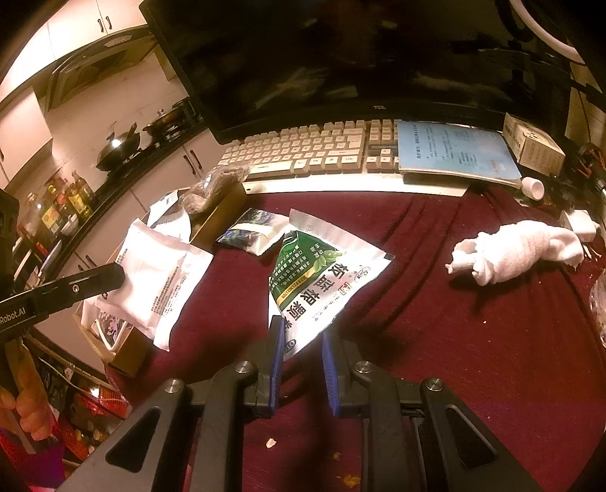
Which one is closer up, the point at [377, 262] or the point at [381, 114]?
the point at [377, 262]
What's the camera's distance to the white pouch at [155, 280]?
about 14.0 cm
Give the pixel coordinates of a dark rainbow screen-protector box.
dark rainbow screen-protector box not visible
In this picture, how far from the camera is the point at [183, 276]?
about 14.7 cm
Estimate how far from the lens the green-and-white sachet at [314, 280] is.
about 11.7 cm
